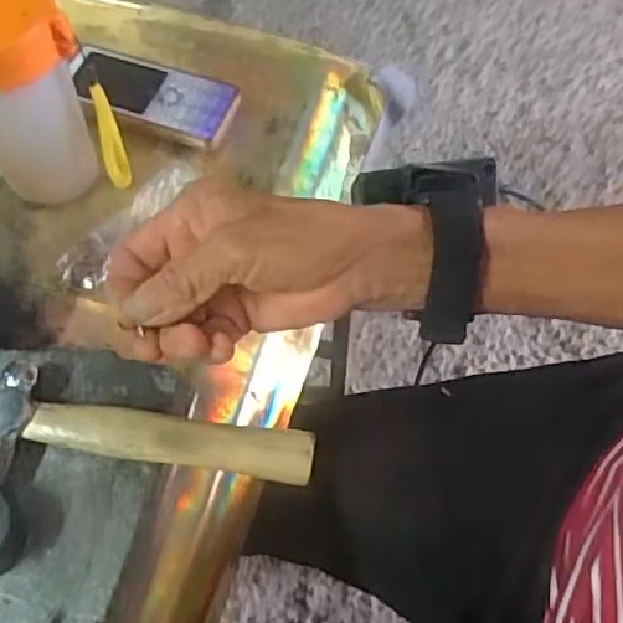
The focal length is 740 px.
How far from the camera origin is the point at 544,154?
1256 mm

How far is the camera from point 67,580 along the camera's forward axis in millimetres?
315

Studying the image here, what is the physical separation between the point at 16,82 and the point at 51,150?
0.228 ft

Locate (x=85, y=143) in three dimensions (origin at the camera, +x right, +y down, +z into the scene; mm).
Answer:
(-144, -106, 482)

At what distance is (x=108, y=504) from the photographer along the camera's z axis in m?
0.34

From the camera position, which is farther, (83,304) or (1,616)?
(83,304)

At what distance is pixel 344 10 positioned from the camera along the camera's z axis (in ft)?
4.71

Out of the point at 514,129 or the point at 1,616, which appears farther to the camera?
the point at 514,129

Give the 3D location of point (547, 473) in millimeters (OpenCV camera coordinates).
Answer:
(132, 90, 408)

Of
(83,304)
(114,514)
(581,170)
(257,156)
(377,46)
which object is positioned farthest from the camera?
(377,46)

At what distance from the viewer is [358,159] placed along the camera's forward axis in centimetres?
55.0

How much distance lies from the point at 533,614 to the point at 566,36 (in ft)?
4.29

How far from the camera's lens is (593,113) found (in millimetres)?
1318

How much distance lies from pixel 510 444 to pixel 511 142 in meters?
0.94

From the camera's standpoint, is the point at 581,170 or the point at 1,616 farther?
the point at 581,170

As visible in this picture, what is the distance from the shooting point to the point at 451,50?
140.5cm

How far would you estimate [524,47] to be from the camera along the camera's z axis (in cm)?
141.1

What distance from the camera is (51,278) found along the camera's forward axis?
46.6 centimetres

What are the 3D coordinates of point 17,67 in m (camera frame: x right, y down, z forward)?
(-0.154, -0.127, 0.400)

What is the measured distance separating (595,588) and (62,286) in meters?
0.34

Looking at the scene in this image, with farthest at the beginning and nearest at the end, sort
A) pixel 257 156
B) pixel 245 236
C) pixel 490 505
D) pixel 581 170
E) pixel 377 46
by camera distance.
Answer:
pixel 377 46 → pixel 581 170 → pixel 257 156 → pixel 490 505 → pixel 245 236

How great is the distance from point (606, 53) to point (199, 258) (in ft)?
4.37

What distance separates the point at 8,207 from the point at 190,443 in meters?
0.25
